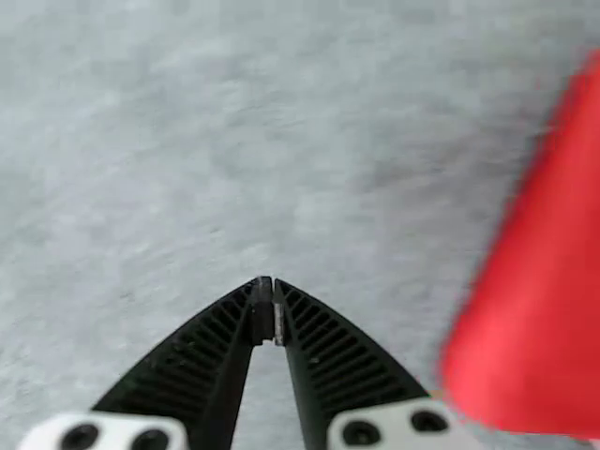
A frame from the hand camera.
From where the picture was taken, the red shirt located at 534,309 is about one hundred seventy-nine millimetres away.
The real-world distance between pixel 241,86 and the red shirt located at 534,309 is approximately one hundred fifty-two millimetres.
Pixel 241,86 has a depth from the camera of one hundred sixty-nine millimetres.
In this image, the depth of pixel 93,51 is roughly one hundred sixty-eight millimetres.
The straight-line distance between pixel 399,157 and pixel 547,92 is sixty millimetres.
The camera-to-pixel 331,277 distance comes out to one hundred ninety-five millimetres.
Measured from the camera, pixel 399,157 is one hundred seventy-five millimetres away.
